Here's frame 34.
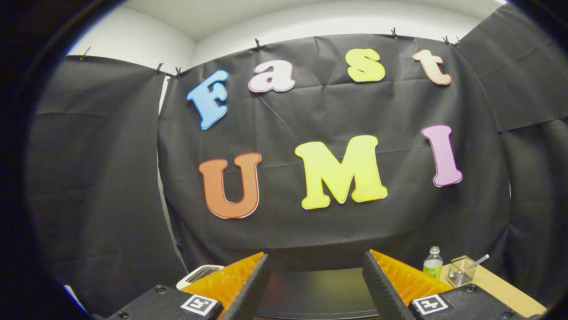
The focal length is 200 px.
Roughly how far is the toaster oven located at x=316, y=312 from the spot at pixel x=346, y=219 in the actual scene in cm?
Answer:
I get 48.2cm.
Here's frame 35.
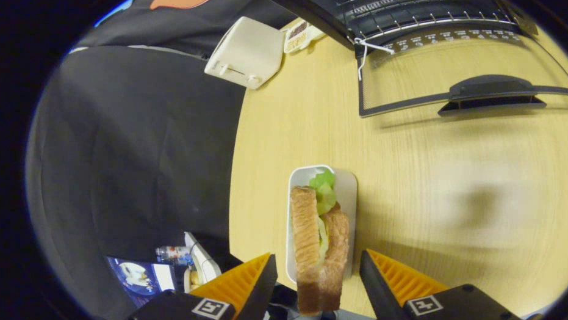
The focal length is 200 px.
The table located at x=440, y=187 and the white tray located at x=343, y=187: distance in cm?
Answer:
Straight line: 9.8cm.
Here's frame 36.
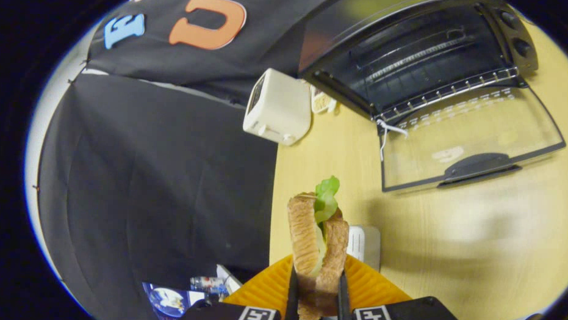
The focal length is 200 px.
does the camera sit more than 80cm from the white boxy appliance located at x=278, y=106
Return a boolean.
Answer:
False
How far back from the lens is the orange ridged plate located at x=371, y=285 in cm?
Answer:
I'd say 7.6cm.
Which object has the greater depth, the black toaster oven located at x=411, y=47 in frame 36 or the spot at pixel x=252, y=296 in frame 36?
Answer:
The black toaster oven located at x=411, y=47 in frame 36, it's more distant.
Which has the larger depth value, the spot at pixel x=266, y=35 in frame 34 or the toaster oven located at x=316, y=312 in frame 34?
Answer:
The spot at pixel x=266, y=35 in frame 34 is farther.
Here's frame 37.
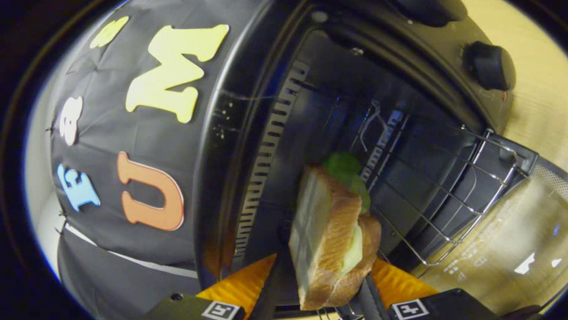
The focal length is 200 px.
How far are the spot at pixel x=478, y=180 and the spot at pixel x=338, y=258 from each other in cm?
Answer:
Somewhere around 12.0cm.
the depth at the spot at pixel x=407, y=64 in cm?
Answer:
I'd estimate 6.6cm.
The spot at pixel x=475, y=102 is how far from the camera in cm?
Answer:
Looks like 6.7cm.
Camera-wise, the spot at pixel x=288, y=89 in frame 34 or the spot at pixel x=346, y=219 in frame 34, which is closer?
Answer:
Looks like the spot at pixel x=346, y=219 in frame 34.
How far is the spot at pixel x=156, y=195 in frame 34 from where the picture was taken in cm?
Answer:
I'd say 83.9cm.
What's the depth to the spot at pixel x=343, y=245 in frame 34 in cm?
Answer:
Depth: 66.9cm.
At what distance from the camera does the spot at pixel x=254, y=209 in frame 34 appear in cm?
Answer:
The camera is 78.4cm from the spot at pixel x=254, y=209 in frame 34.
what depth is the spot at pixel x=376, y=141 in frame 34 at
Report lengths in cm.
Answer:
The spot at pixel x=376, y=141 in frame 34 sits about 74.9cm away.
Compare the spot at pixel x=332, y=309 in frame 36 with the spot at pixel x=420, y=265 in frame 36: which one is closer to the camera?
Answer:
The spot at pixel x=332, y=309 in frame 36.
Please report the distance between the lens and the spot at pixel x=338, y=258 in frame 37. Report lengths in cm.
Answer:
It's 8.8cm away.
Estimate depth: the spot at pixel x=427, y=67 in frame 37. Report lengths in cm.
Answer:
6.3cm from the camera.
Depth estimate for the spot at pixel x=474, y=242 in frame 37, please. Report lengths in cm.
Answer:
Maybe 8.7cm.
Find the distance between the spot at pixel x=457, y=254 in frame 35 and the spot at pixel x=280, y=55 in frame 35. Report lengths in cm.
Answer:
Estimated: 53.2cm.
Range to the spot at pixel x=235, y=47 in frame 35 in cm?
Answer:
34.2cm or so.
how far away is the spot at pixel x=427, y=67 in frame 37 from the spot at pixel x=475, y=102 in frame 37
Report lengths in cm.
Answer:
They're about 4.5cm apart.
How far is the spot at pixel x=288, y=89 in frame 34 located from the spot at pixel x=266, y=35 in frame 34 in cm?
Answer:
About 60.2cm.
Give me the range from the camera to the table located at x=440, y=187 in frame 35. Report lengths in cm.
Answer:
Estimated at 13.7cm.
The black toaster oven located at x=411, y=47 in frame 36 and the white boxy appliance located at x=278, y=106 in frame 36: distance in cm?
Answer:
34.3cm or so.
